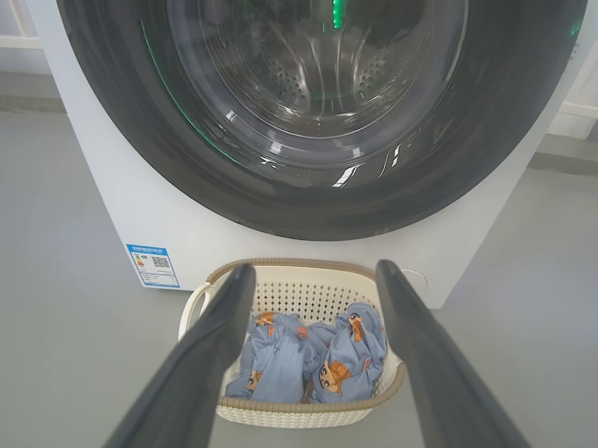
What's the depth of the point at (536, 76) in this frame? 10.1 in, roughly.
What's the depth of the point at (322, 422) in this frame? 15.3 in, roughly.
What's the depth of the point at (124, 274) in this frame? 25.2 in, roughly.
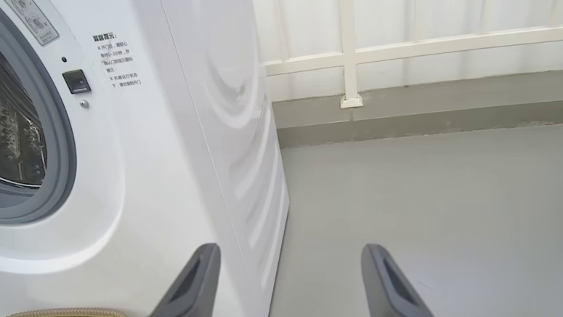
What's the depth of the point at (453, 125) in this frame? 42.4 in, roughly.
What's the depth of the point at (561, 84) in this frame? 42.8 in, roughly.
What's the depth of the point at (269, 259) in this frame? 25.4 in, roughly.
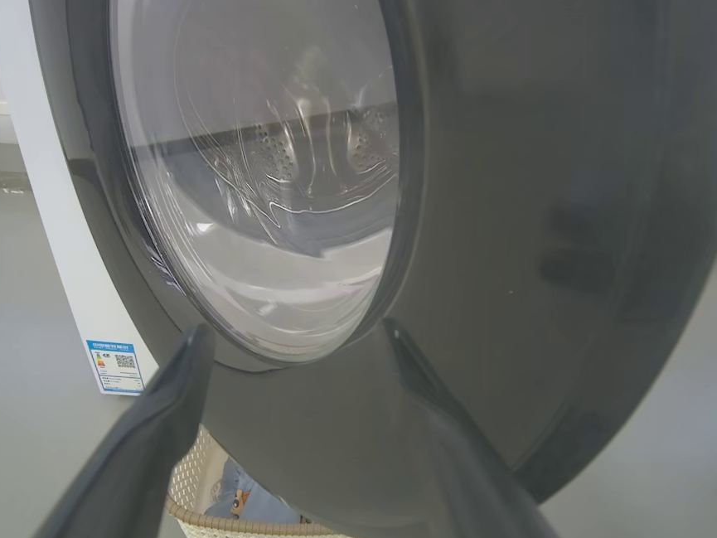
What's the depth of the point at (55, 327) in this frame? 27.2 in, roughly.
What's the depth of the point at (42, 331) in this frame? 26.8 in, roughly.
What's the depth of the point at (691, 349) in this frame? 37.2 in, roughly.
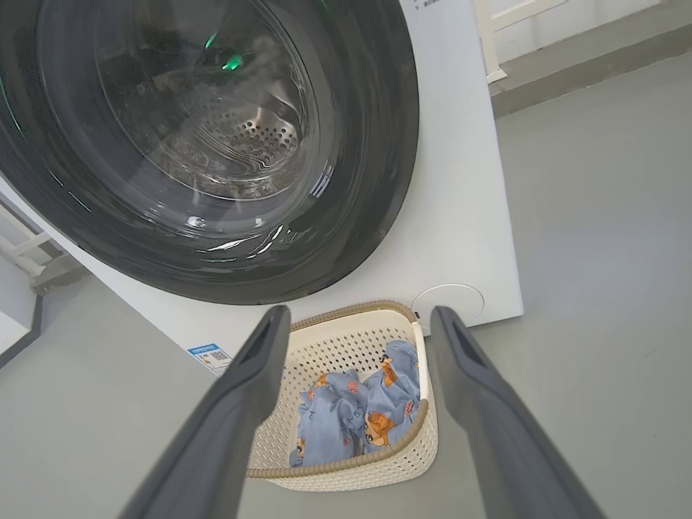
What's the depth of the point at (77, 346) in this frame? 45.1 in, roughly.
What's the depth of the point at (453, 338) in this frame? 3.7 in, roughly.
What's the depth of the point at (631, 278) in this frame? 20.4 in, roughly.
